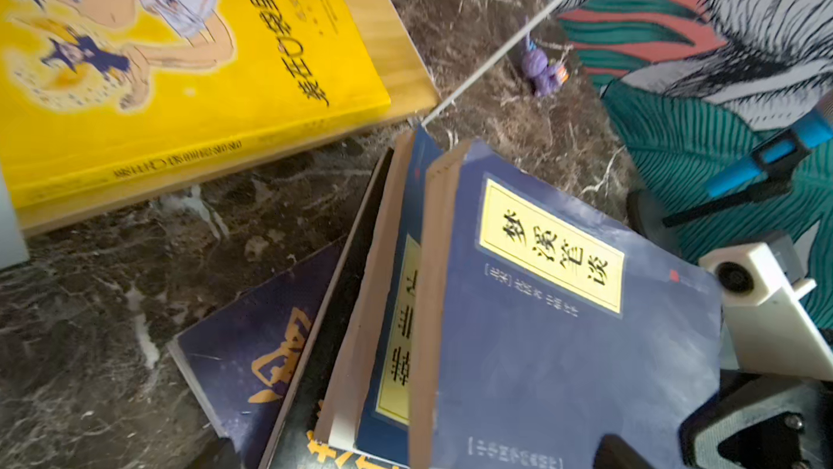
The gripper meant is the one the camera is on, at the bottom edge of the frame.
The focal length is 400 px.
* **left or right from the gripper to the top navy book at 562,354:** right
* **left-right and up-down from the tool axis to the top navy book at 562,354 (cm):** right: 6.3, down: 3.0
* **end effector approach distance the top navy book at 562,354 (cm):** 6.5
